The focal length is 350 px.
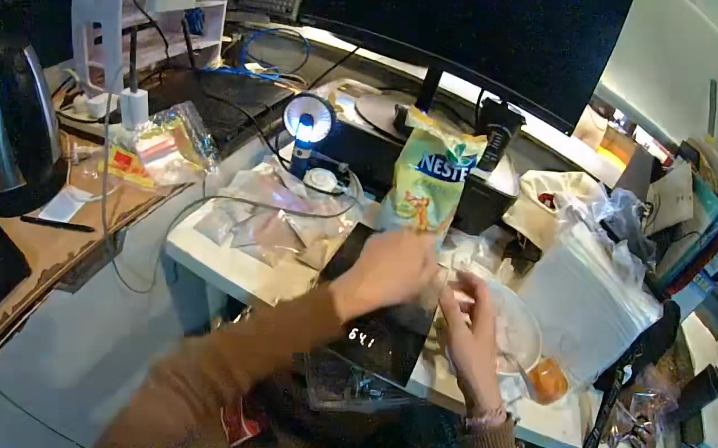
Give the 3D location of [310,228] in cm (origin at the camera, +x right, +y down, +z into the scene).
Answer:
(-7.1, 0.6, 50.5)

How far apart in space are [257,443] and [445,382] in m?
0.641

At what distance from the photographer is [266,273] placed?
451mm

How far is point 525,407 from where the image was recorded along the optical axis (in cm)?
39.2

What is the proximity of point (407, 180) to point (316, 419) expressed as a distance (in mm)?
533

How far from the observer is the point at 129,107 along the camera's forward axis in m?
0.421

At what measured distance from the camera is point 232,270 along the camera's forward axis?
432mm

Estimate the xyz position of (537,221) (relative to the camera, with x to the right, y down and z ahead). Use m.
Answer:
(0.316, -0.008, 0.553)

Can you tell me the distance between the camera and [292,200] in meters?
0.525

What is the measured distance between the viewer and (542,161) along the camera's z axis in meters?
0.780

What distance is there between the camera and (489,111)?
54.3 centimetres

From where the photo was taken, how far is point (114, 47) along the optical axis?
0.438 metres

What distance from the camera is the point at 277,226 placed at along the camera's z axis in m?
0.483

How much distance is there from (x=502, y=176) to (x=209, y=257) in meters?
0.516

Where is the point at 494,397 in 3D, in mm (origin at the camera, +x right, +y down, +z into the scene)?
(130, 158, 275)
